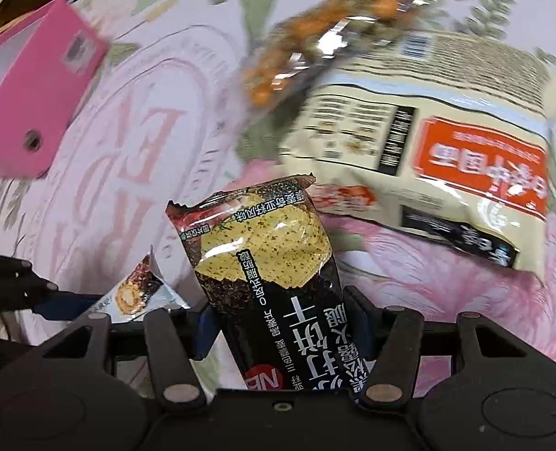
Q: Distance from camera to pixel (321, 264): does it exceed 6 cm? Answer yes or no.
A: yes
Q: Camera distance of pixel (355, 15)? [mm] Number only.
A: 171
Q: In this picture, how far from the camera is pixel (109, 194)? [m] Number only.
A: 0.276
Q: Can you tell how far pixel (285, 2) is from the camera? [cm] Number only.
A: 27.8
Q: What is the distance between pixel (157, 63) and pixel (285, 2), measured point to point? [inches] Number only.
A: 5.7
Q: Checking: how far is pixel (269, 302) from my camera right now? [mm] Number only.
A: 119
